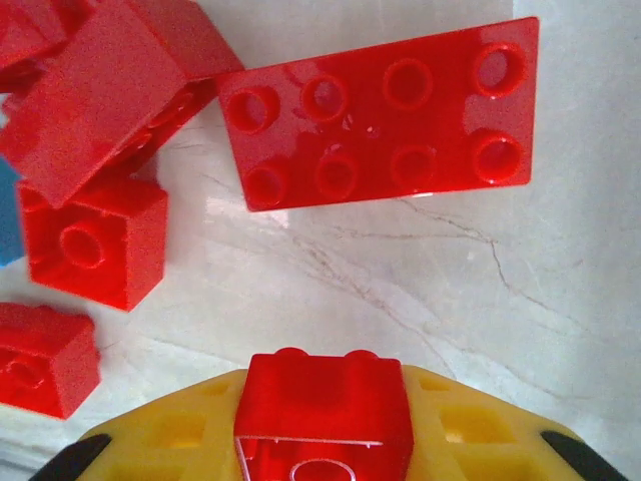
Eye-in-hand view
the red lego located at [428, 114], width
A: 0.030 meters
B: 0.054 meters
Answer: A
Actual length of the red lego located at [428, 114], please.
A: 0.061 meters
B: 0.100 meters
Answer: A
